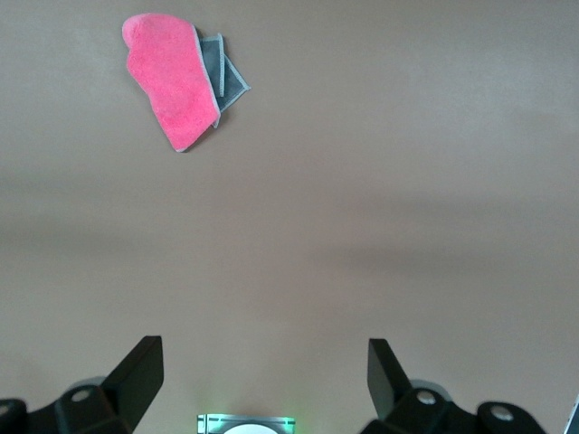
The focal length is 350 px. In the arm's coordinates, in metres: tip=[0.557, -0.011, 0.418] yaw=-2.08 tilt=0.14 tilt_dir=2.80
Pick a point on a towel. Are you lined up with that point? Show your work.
Towel: pixel (174, 80)
Where the gripper would land: (276, 189)
Error right in the image ≈ -0.142 m
Error up in the image ≈ 0.164 m
Image right, in the arm's axes = (cos(yaw), sin(yaw)) = (cos(-2.08), sin(-2.08)) = (-0.487, -0.873)
Image up, in the arm's axes = (-sin(yaw), cos(yaw)) = (0.873, -0.487)
Move = error right × image right + error up × image up = -0.142 × (-0.487, -0.873) + 0.164 × (0.873, -0.487) = (0.212, 0.044) m
Goal = tip + move = (0.557, -0.011) + (0.212, 0.044) = (0.769, 0.033) m
Distance to move = √(0.212² + 0.044²) = 0.217 m
Lined up (within 0.02 m)? 0.217 ≥ 0.02, so no
